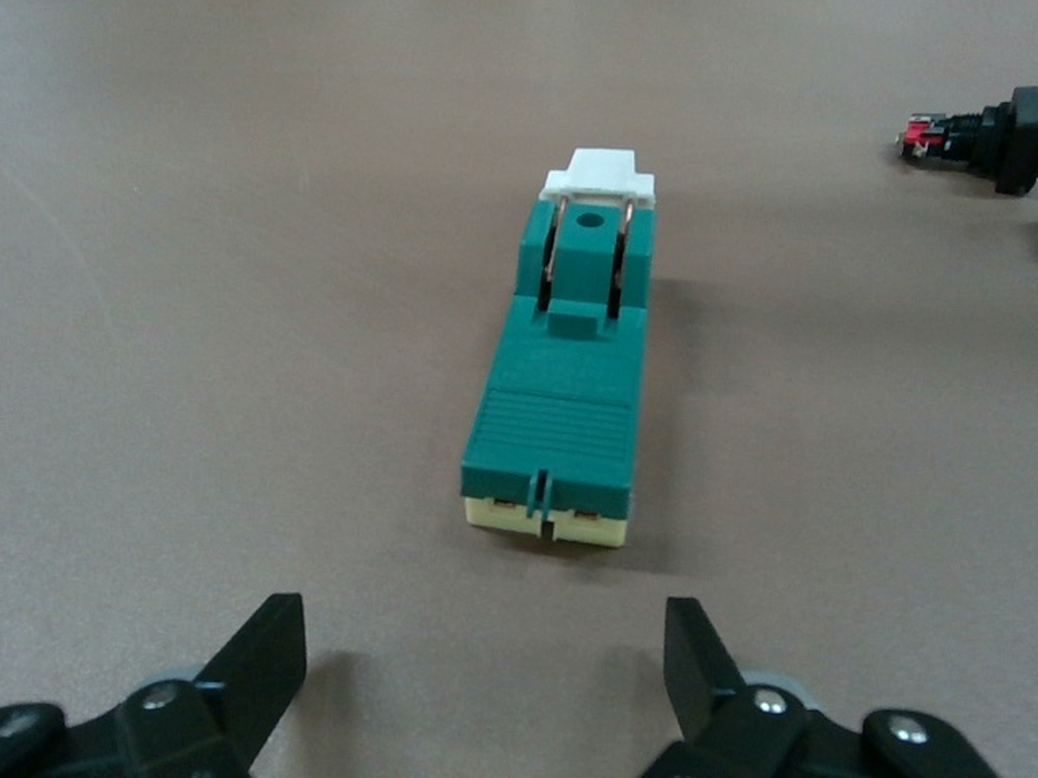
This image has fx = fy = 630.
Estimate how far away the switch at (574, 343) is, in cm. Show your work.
Real size ≈ 4.3 cm
Endpoints: (499, 336), (645, 351)
Size in pixels = √((645 − 499)² + (351 − 336)²) = 147 px
Depth = focal length × real size / size in pixels = 630 × 4.3 / 147 = 18.4 cm
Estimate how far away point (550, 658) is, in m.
0.152
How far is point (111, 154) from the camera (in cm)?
34.5
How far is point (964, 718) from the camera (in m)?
0.141
